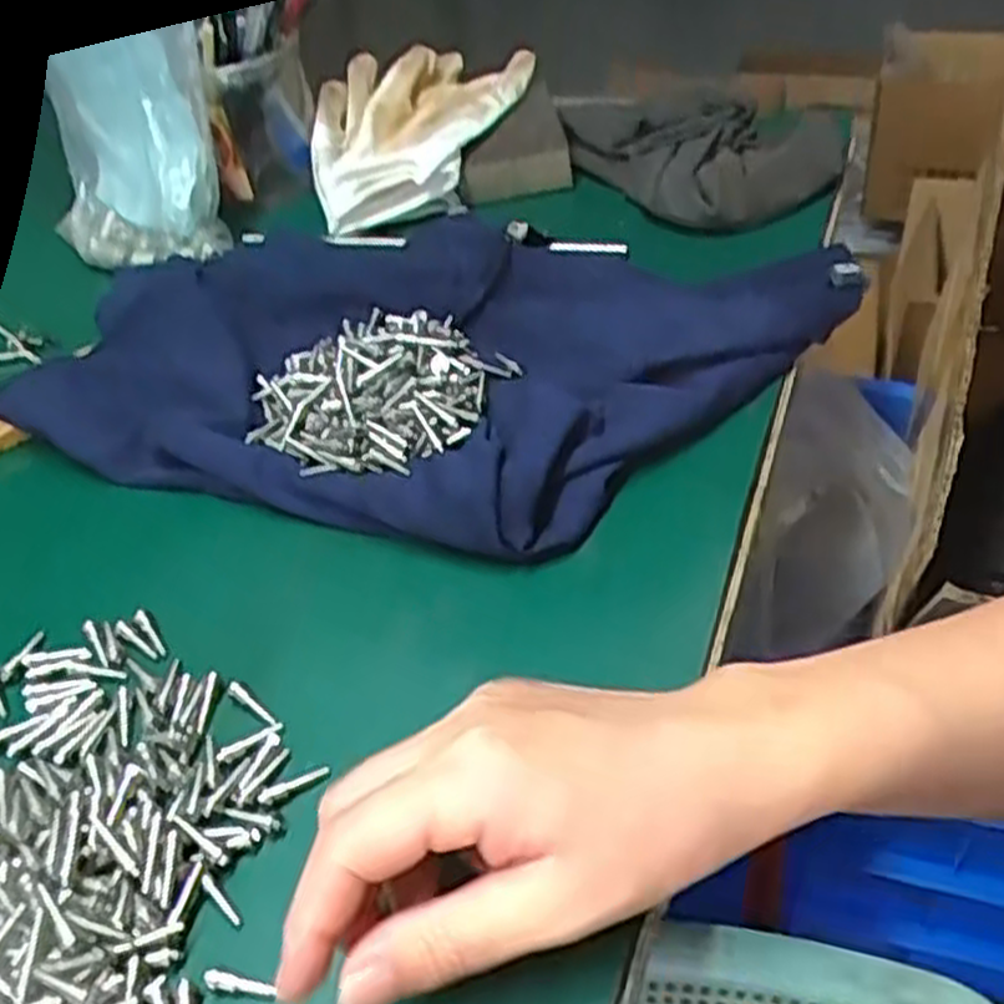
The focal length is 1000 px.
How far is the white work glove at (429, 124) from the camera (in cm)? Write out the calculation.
Opposite edges: (318, 94), (524, 94)
Real size ≈ 13.2 cm
Apparent size = 524 − 318 = 206 px
Depth = focal length × real size ÷ apparent size = 1000 × 13.2 ÷ 206 = 64.1 cm
